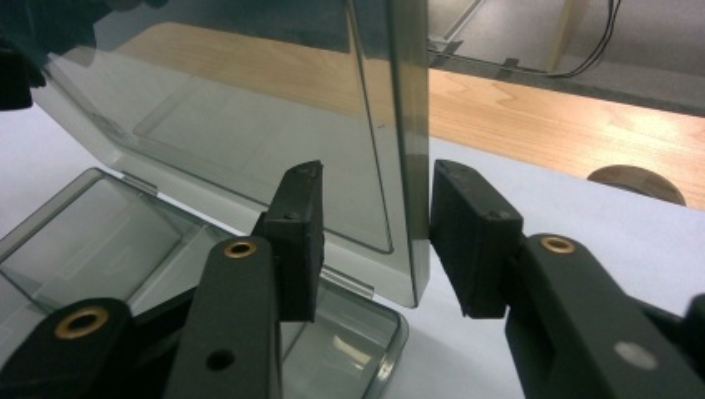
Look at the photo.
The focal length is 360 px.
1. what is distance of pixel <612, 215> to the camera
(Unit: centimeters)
Pixel <612, 215> sits about 18 cm away.
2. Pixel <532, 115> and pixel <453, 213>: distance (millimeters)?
Best guess: 208 mm.
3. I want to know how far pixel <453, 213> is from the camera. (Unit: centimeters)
That's 9 cm.
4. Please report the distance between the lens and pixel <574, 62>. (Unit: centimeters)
Somewhere near 130 cm.
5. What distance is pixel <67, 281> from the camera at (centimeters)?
The camera is 16 cm from pixel <67, 281>.
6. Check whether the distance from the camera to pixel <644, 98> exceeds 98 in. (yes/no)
no
